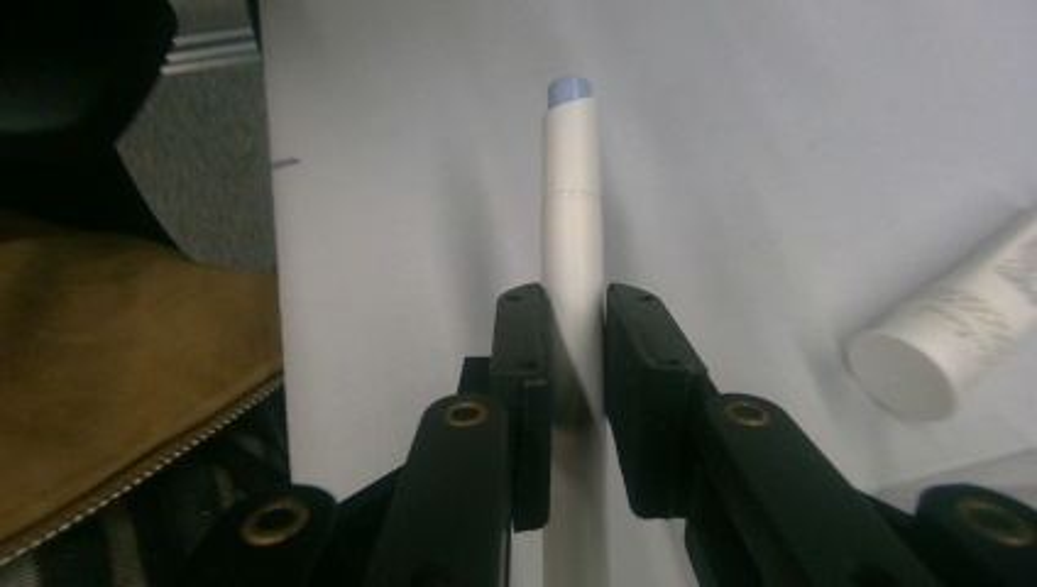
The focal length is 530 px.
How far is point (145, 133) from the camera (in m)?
0.93
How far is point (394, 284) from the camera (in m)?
0.15
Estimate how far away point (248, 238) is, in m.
0.87
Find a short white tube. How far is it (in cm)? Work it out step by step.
Position in the image: (923, 358)
Opposite edges: (936, 283), (996, 364)
Size in the image = √((996 - 936)² + (364 - 283)²) = 101 px
Physical size ≈ 2.5 cm
Distance = focal length · physical size / size in the image = 530 · 2.5 / 101 = 13.1 cm
